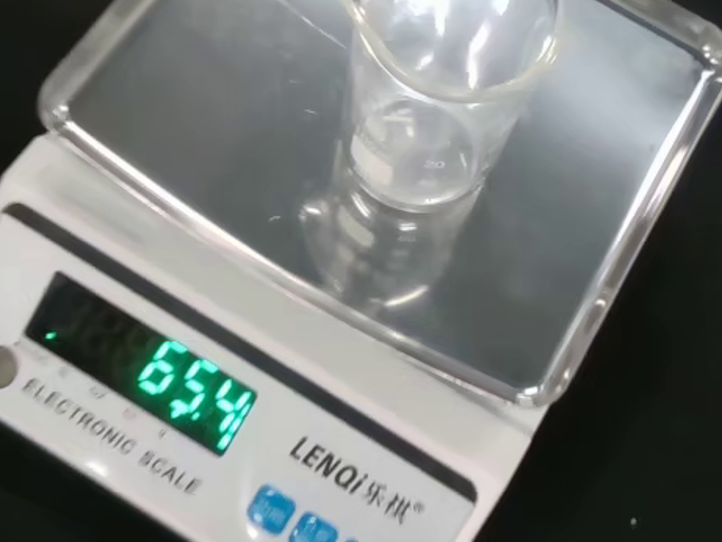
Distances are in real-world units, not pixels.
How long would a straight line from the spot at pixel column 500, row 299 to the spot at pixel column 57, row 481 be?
164 mm
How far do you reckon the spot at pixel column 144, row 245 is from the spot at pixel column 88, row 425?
62 mm
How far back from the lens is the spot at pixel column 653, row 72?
329 mm
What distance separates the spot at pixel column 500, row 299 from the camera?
299 mm
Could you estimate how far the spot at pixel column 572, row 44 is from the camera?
331 mm
